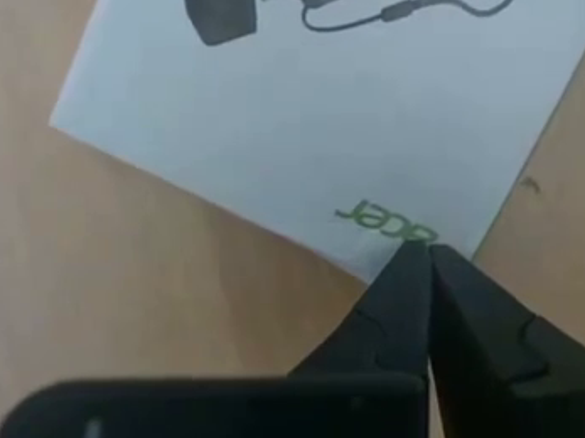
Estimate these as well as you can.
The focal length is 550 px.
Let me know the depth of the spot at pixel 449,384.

8.0 cm

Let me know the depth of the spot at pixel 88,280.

12.0 cm

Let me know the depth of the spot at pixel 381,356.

6.3 cm

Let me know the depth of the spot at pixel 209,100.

9.7 cm

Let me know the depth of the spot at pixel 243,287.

11.6 cm

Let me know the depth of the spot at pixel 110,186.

11.7 cm

